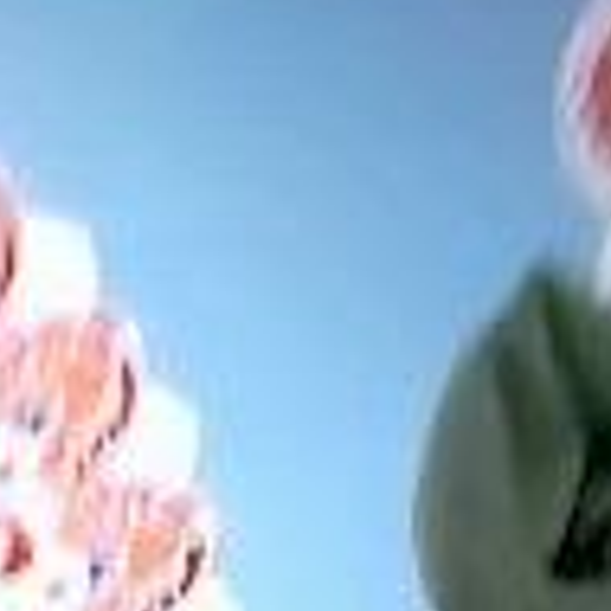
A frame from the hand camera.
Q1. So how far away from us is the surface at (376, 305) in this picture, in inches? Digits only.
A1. 20

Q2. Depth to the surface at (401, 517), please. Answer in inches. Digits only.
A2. 20

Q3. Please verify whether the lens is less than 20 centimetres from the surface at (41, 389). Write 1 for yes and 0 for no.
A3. 0

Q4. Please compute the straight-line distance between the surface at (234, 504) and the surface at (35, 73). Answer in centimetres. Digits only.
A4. 14

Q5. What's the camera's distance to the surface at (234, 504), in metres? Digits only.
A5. 0.48

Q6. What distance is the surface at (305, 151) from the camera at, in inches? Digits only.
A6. 19

